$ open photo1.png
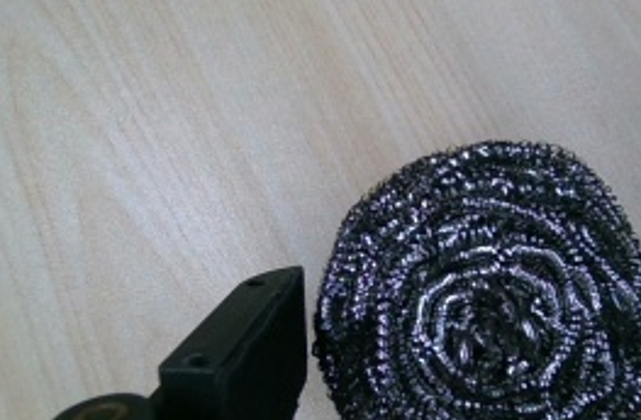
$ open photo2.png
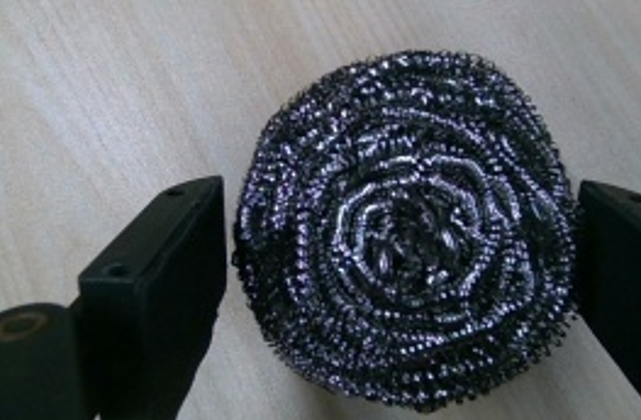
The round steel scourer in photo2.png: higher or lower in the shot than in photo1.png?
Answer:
Higher
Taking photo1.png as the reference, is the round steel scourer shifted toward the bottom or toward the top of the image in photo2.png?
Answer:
Toward the top
